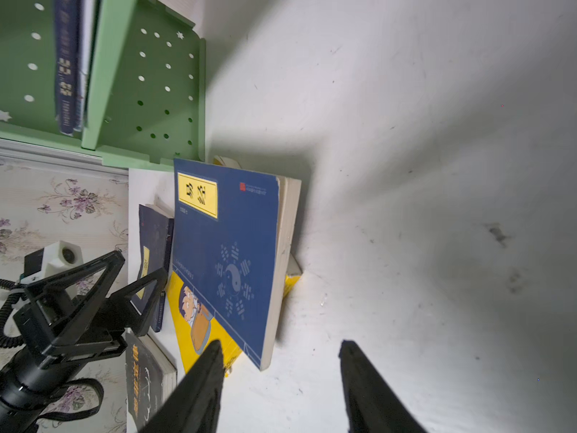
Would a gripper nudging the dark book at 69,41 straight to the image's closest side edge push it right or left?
left
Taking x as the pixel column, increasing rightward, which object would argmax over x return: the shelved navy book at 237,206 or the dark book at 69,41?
the shelved navy book
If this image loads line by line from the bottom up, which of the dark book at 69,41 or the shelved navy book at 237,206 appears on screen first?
the shelved navy book
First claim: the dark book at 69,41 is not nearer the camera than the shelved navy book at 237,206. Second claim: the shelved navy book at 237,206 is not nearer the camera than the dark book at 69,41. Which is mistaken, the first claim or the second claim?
the first claim
